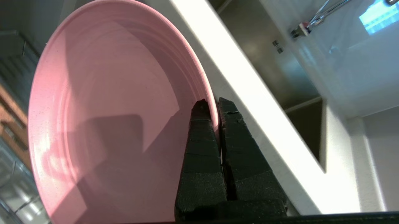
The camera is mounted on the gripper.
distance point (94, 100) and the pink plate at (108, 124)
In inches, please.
about 1.1 in
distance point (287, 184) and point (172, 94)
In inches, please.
about 11.9 in
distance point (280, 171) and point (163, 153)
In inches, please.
about 10.0 in
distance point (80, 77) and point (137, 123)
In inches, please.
about 3.0 in
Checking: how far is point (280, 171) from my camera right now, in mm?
about 354 mm
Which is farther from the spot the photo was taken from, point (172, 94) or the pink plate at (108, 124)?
the pink plate at (108, 124)
